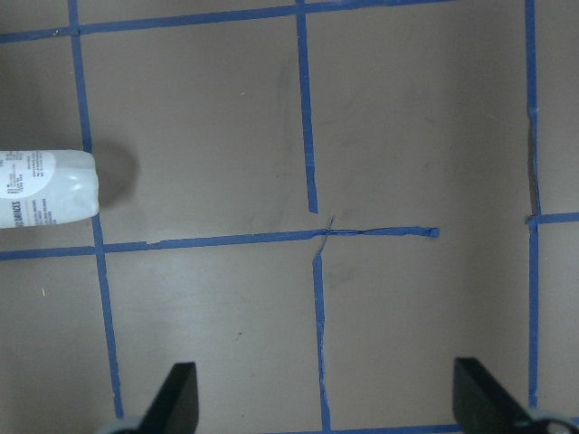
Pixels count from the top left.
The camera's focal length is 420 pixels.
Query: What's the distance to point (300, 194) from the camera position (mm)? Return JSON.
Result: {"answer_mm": 461}
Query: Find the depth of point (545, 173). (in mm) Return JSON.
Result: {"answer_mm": 449}
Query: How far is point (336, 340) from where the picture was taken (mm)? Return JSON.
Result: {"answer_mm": 479}
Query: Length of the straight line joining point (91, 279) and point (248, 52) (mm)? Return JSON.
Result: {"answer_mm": 308}
